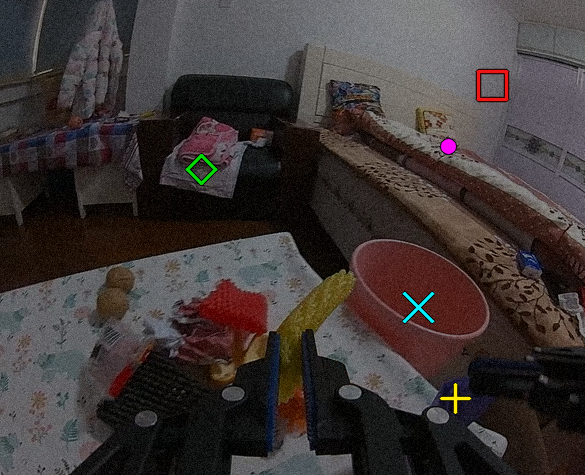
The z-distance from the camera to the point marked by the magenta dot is seventy-four inches.
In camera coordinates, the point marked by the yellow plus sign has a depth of six inches.
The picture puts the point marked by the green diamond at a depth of fifty inches.
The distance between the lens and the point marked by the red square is eighty-one inches.
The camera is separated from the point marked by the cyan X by nineteen inches.
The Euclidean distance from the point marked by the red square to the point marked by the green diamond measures one hundred thirteen inches.
